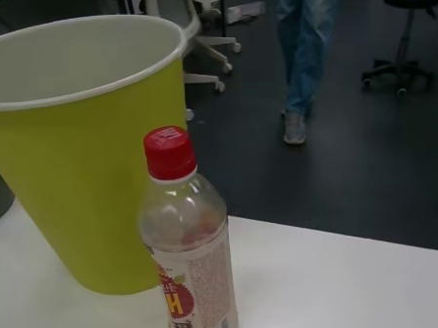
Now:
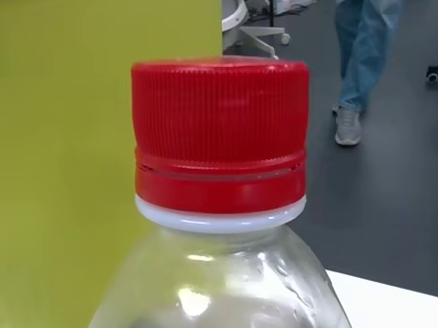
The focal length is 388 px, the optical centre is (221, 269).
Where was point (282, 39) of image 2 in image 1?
[234, 48]
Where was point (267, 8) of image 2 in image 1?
[219, 18]
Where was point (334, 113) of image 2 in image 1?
[282, 116]
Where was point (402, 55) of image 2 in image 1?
[341, 63]
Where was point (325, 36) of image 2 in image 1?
[273, 45]
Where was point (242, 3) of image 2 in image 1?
[195, 17]
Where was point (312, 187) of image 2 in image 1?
[265, 181]
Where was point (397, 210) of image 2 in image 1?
[337, 199]
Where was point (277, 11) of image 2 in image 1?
[229, 21]
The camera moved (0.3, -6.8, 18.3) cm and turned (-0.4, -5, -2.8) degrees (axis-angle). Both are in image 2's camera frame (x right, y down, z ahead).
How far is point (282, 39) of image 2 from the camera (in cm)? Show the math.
In image 1: (234, 48)
Lens distortion: small
Without the rotation = (234, 48) rotated by (0.4, 5, 2.8) degrees = (279, 44)
Parallax in y = 44 − 39 = 5 px, too small to triangulate
Depth ≈ 277.4 cm
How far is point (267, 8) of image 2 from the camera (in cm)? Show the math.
In image 1: (219, 18)
Lens distortion: too large to triangulate
Depth ≈ 323.2 cm
